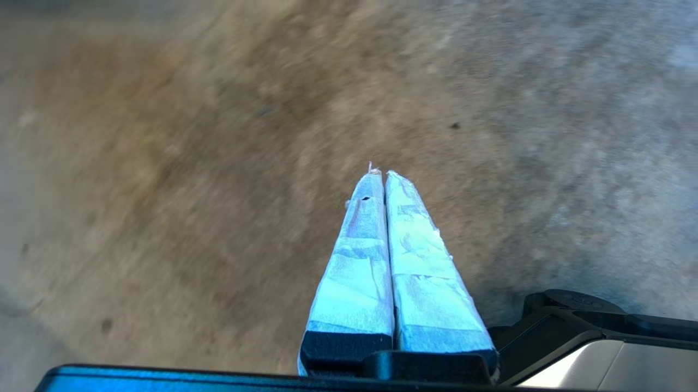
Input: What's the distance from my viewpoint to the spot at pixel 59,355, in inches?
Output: About 22.1 in.
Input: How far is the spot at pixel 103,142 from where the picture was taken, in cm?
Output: That's 53.2 cm.
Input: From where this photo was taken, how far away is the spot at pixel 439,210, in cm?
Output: Estimated at 54.3 cm.
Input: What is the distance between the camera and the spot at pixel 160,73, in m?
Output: 0.523 m or so.
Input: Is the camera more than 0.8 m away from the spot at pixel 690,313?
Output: no
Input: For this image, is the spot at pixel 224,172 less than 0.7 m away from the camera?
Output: yes
